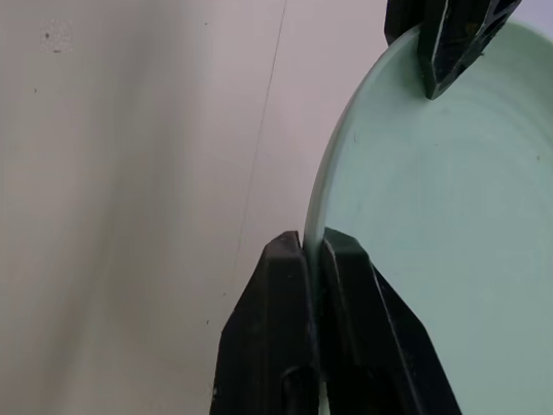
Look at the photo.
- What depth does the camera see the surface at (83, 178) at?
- Approximately 18.4 centimeters.
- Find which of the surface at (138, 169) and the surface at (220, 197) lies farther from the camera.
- The surface at (220, 197).
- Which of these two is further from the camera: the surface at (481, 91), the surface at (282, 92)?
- The surface at (282, 92).
